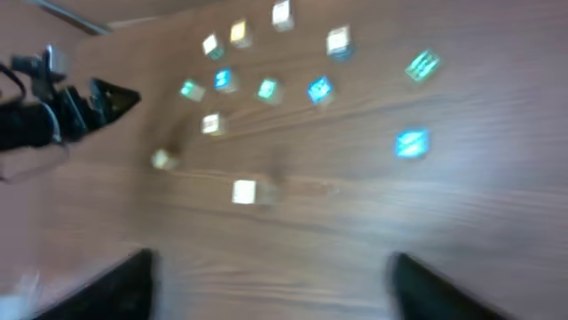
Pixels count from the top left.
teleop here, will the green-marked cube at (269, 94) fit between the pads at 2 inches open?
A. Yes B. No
A
